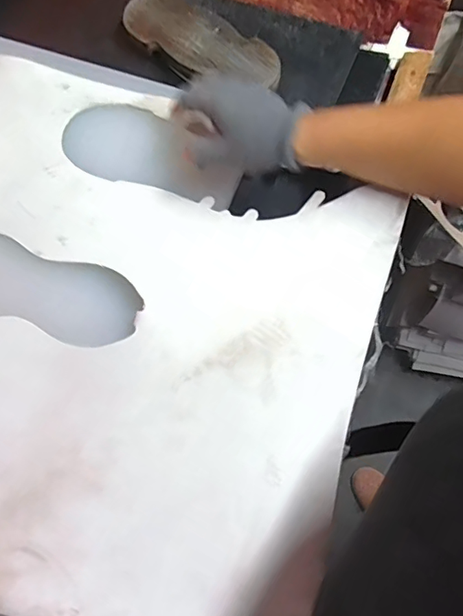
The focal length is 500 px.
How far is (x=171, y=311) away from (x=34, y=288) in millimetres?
138

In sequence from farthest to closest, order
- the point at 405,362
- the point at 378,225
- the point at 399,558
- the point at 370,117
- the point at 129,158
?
the point at 405,362 > the point at 129,158 > the point at 378,225 > the point at 370,117 > the point at 399,558

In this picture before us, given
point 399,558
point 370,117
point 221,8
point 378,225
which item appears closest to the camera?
point 399,558

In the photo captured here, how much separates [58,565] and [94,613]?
0.046 m

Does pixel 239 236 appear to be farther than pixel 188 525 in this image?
Yes

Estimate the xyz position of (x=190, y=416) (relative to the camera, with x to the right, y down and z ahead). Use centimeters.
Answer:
(-3.5, 9.2, 42.2)

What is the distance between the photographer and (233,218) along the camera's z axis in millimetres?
471

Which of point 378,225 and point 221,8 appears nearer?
point 378,225

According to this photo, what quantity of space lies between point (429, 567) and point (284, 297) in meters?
0.257

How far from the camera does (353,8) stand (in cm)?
64.2

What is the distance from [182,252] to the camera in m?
0.467

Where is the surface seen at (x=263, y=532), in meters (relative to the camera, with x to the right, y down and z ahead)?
(0.026, 0.182, 0.400)

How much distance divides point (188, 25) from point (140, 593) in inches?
23.21

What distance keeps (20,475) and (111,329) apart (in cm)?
14.1

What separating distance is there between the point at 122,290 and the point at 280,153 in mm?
184

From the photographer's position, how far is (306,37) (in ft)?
1.996

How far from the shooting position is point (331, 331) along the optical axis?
438 mm

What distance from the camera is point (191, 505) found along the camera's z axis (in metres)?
0.405

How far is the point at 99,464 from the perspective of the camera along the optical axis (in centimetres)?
40.7

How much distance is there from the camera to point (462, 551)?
20.9cm

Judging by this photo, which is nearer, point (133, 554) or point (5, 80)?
point (133, 554)

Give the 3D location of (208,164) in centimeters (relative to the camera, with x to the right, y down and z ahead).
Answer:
(-2.1, -13.2, 46.4)

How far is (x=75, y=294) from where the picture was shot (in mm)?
464
